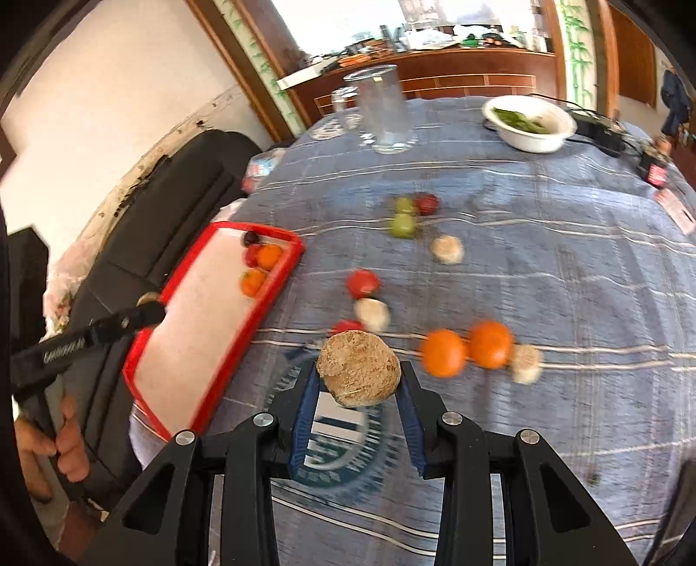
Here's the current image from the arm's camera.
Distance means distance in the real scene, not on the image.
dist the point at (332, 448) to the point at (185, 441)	162 millimetres
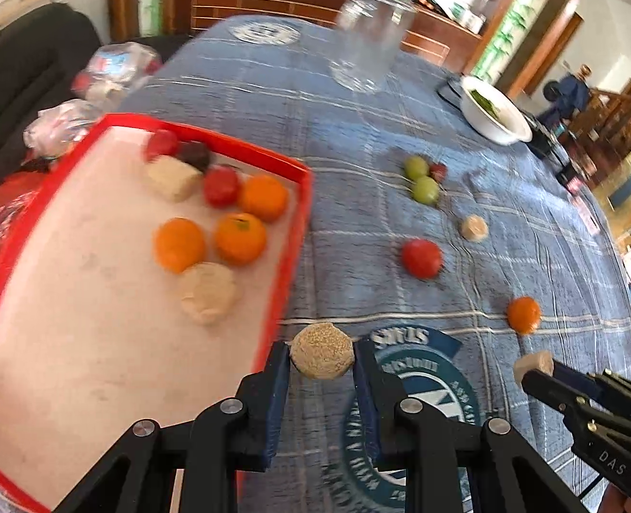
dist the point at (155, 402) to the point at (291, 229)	152 millimetres
